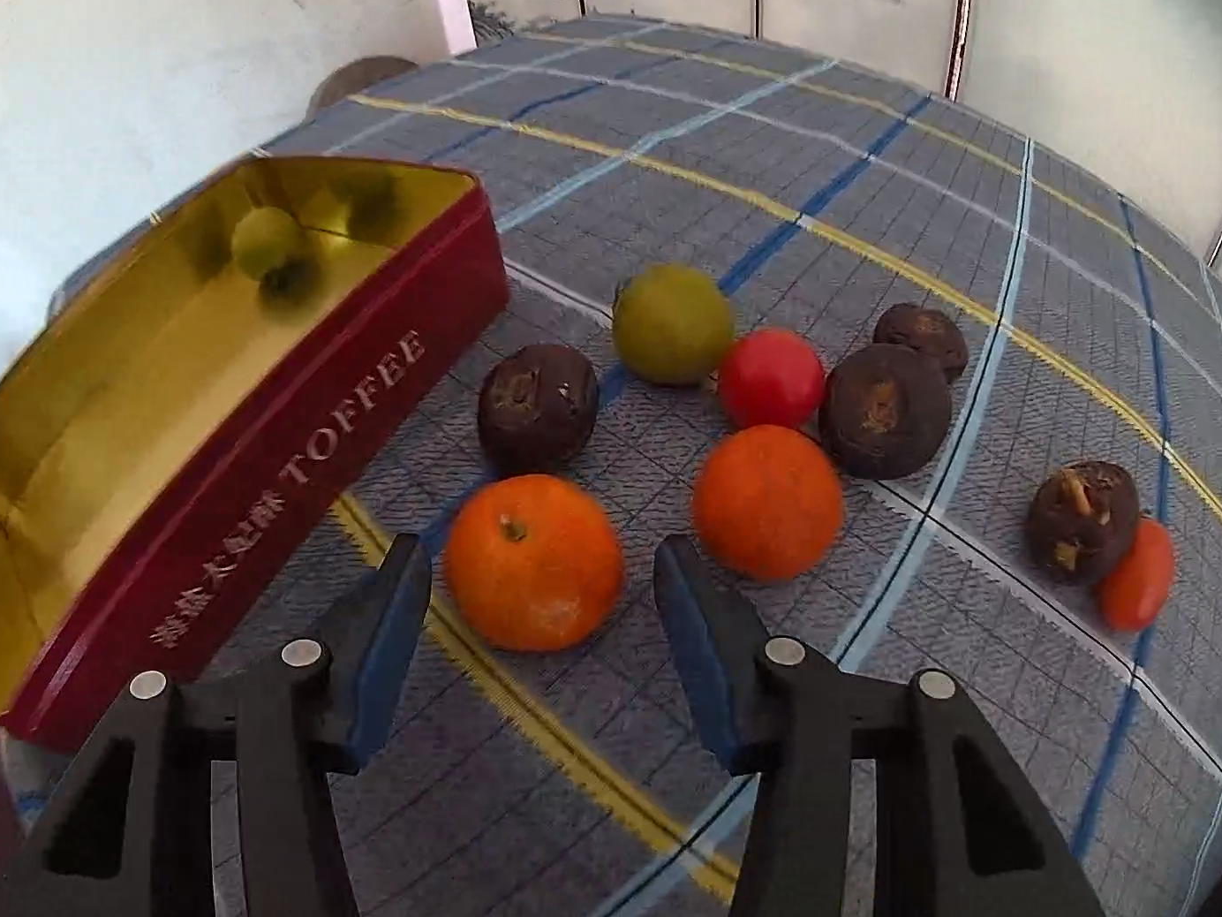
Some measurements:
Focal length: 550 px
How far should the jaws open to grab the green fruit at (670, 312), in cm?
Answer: 3.5 cm
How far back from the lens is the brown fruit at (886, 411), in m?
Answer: 0.125 m
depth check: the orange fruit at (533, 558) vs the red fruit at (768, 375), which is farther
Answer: the red fruit
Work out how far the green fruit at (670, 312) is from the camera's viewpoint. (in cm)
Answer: 15.0 cm
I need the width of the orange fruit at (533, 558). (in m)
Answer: 0.038 m
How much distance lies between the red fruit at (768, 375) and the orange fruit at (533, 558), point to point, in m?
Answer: 0.079 m
